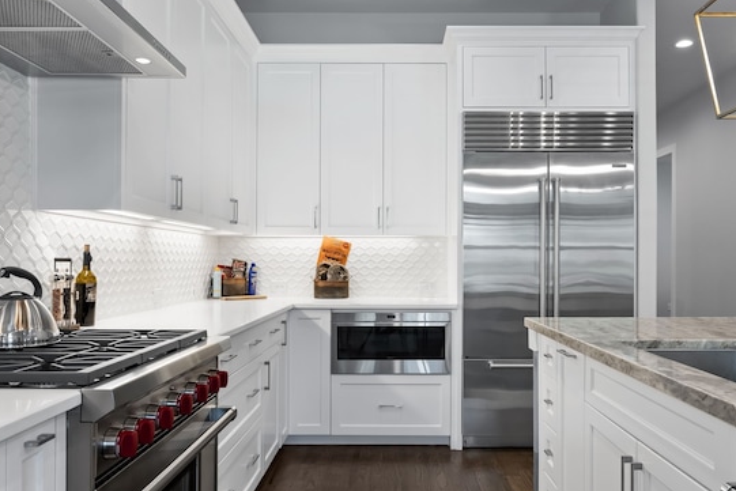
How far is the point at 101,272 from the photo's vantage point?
2559mm

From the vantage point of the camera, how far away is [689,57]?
516 centimetres

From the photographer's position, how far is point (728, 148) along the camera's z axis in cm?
542

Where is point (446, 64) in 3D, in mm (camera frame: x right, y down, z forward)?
(532, -1214, 3898)

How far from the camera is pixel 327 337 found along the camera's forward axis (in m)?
3.56

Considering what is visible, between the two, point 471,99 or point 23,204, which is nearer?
point 23,204

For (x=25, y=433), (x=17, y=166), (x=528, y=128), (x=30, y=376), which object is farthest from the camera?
(x=528, y=128)

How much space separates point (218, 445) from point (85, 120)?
1.25 metres

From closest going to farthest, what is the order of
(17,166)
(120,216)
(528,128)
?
(17,166)
(120,216)
(528,128)

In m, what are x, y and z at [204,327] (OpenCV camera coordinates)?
(-0.64, 0.32, 2.31)

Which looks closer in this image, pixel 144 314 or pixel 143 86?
pixel 143 86

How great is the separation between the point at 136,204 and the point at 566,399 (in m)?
1.69

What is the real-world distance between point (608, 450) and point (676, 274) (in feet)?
18.1

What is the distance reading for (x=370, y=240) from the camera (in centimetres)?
420

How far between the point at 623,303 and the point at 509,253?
78 centimetres

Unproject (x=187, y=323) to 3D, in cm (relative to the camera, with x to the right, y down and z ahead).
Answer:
(-75, 32, 244)

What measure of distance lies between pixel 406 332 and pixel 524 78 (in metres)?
1.74

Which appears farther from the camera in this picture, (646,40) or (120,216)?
(646,40)

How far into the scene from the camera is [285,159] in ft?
13.0

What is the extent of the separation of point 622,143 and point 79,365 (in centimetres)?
326

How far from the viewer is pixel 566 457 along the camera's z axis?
1990mm

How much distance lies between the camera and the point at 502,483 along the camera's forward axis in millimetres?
3001

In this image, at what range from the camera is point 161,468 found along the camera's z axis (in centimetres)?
149
